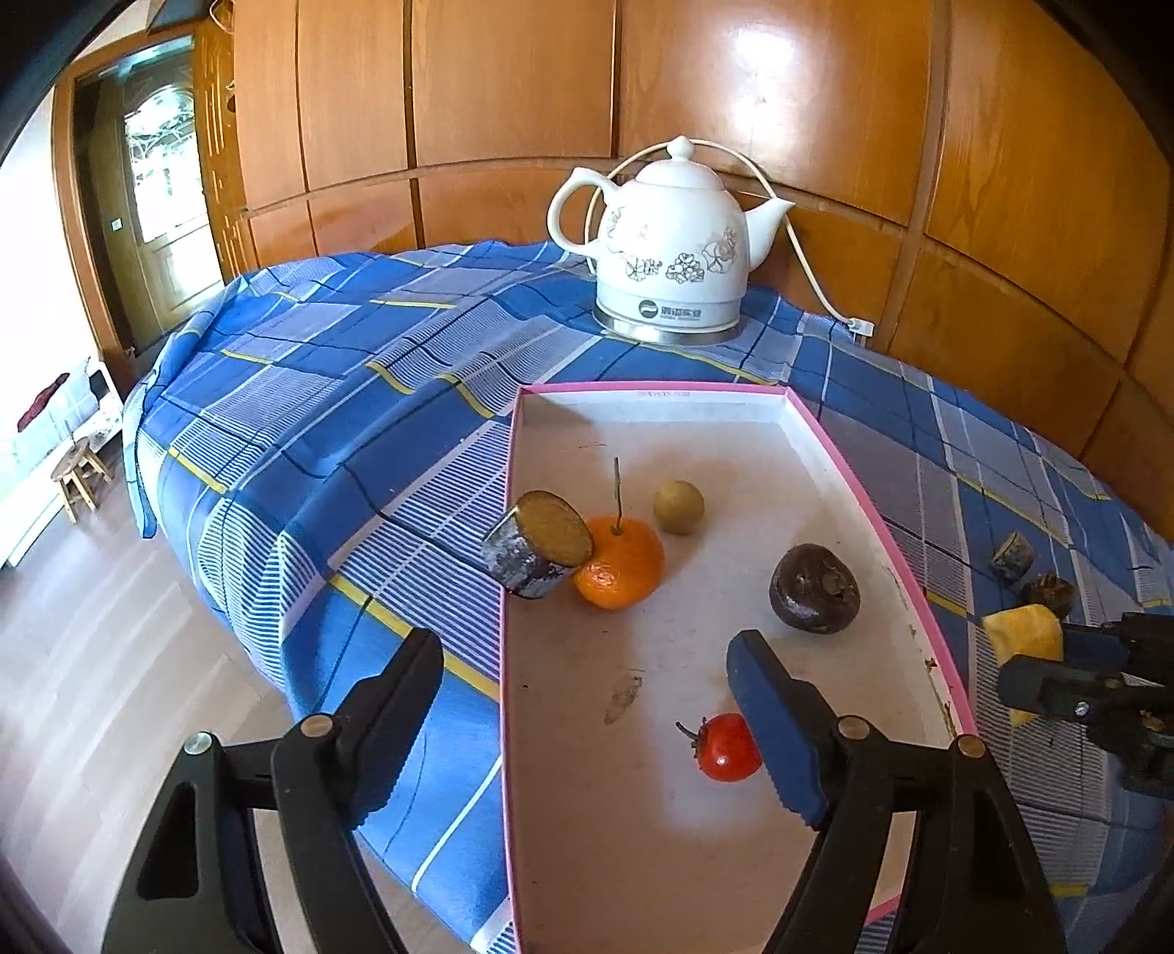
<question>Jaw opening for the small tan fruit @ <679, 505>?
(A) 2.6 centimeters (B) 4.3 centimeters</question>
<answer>(A) 2.6 centimeters</answer>
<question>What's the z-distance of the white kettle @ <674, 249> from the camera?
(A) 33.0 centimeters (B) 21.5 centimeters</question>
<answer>(A) 33.0 centimeters</answer>
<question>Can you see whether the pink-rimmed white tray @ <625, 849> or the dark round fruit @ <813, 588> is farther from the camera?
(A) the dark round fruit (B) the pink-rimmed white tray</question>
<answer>(A) the dark round fruit</answer>
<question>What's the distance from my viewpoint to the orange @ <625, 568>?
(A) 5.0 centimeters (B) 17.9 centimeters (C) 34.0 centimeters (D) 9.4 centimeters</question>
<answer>(B) 17.9 centimeters</answer>
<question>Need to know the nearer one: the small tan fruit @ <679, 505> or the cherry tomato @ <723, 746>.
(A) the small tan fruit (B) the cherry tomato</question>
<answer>(B) the cherry tomato</answer>
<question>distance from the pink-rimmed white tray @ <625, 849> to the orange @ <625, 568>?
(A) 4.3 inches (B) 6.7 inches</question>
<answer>(A) 4.3 inches</answer>
